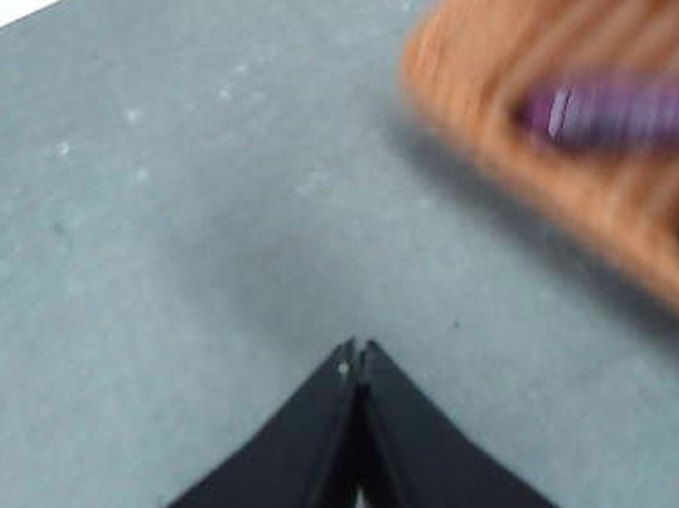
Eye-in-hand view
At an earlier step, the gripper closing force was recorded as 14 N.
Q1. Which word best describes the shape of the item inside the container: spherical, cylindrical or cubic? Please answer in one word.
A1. Cylindrical

Q2. For this image, determine the depth of the spot at (451,145). Answer in meters.
A2. 0.626m

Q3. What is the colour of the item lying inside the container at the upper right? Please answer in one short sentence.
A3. The item inside the container is purple.

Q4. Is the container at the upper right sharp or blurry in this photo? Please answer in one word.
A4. Blurry

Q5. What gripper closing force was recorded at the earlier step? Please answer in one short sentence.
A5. The recorded gripper closing force was 14 N.

